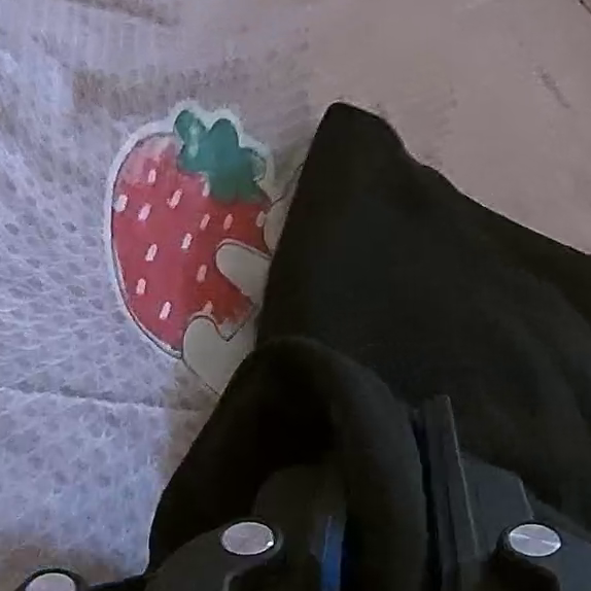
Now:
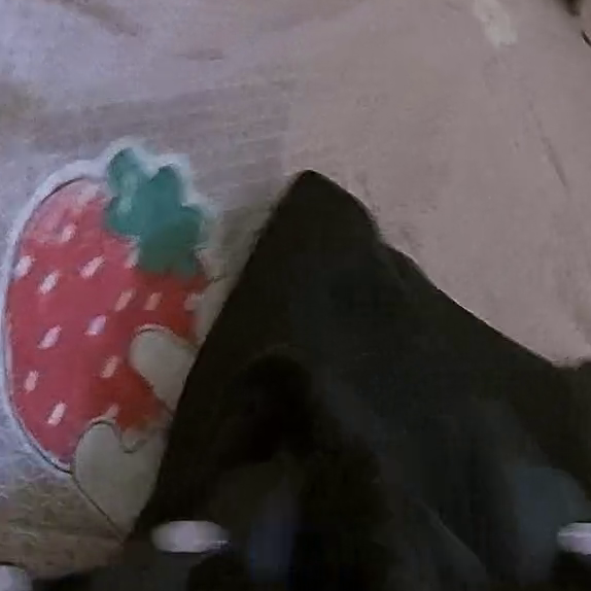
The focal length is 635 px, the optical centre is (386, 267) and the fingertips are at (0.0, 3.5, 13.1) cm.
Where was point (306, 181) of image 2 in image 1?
[336, 112]
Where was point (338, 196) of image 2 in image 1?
[366, 120]
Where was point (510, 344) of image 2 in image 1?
[540, 238]
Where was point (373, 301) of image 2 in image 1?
[409, 210]
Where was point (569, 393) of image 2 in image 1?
out of view
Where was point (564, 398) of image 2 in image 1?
out of view
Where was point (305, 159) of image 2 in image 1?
[331, 100]
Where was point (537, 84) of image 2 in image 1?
[524, 25]
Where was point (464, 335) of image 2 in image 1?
[498, 232]
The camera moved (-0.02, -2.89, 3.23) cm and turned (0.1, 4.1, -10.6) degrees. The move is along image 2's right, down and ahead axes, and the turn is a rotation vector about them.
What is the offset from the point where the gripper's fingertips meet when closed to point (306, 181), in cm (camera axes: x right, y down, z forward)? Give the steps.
Match in image 1: (336, 112)
Lens distortion: small
Without the rotation = (336, 112) rotated by (-0.1, -4.1, 10.6) degrees = (320, 101)
Parallax in y = 101 - 181 = -80 px
Pixels from centre = 101 - 267 = -166 px
Depth = (focal length · move down - pixels from centre · move ahead) / parallax = (635 · (-2.89) - (-166) · 3.23) / (-80) = (-1835.15 - (-536.18)) / (-80) = -1298.97 / (-80) = 16.2 cm
Right of the camera = (x - centre x) · depth / focal length = (306 - 386) · 16.2 / 635 = -2.0 cm
Down from the camera = (y - centre y) · depth / focal length = (181 - 267) · 16.2 / 635 = -2.2 cm
From the fingertips = (right, down, depth) - fingertips = (-2.0, -2.2, 16.2) - (0.0, 3.5, 13.1) = (-2.0, -5.7, 3.1) cm
Between the fingers? no
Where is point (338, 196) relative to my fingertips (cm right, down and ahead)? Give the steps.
Match in image 1: (366, 120)
Lens distortion: small
Without the rotation = (366, 120) rotated by (-0.1, -4.1, 10.6) degrees = (348, 115)
Parallax in y = 115 - 196 = -81 px
Pixels from centre = 115 - 267 = -152 px
Depth = (focal length · move down - pixels from centre · move ahead) / parallax = (635 · (-2.89) - (-152) · 3.23) / (-81) = (-1835.15 - (-490.96)) / (-81) = -1344.19 / (-81) = 16.6 cm
Right of the camera = (x - centre x) · depth / focal length = (338 - 386) · 16.6 / 635 = -1.3 cm
Down from the camera = (y - centre y) · depth / focal length = (196 - 267) · 16.6 / 635 = -1.9 cm
From the fingertips = (right, down, depth) - fingertips = (-1.3, -1.9, 16.6) - (0.0, 3.5, 13.1) = (-1.3, -5.4, 3.5) cm
Between the fingers? no
